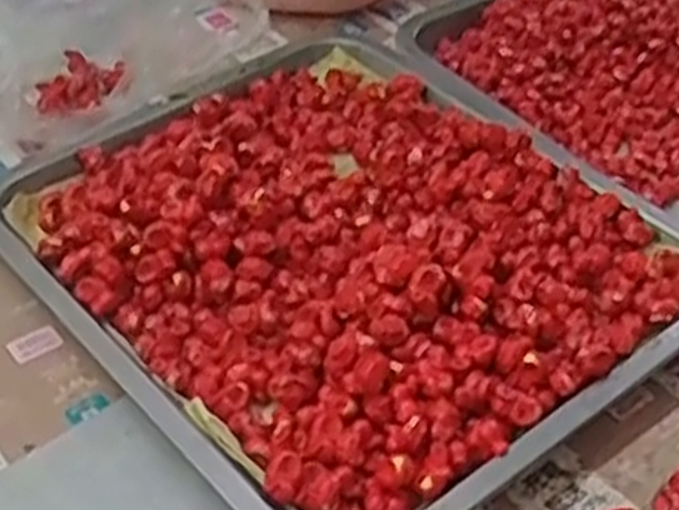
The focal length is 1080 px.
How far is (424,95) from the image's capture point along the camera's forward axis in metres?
0.612

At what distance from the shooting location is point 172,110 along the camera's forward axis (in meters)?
0.599

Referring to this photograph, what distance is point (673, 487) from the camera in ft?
1.393

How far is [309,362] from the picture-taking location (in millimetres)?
458

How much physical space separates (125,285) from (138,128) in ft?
0.421

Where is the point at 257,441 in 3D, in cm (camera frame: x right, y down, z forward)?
(-3.4, 7.7, 44.3)

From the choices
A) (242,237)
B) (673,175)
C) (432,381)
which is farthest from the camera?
(673,175)

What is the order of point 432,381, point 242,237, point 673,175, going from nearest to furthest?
point 432,381 → point 242,237 → point 673,175

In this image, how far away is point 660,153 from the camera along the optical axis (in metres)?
0.593

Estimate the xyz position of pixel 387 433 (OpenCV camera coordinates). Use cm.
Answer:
(2.0, 7.2, 43.4)

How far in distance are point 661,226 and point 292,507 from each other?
235 millimetres

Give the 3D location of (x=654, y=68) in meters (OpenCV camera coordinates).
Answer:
(0.185, -0.109, 0.634)

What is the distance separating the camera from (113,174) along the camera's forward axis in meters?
0.551

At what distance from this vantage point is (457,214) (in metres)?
0.529

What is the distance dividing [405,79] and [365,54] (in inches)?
1.75

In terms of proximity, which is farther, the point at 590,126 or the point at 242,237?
the point at 590,126

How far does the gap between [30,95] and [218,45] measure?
0.126m

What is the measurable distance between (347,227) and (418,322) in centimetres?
7.0

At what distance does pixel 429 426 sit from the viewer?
429mm

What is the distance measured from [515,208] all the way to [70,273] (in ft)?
0.718

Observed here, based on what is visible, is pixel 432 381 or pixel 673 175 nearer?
pixel 432 381

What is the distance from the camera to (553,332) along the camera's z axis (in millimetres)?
467
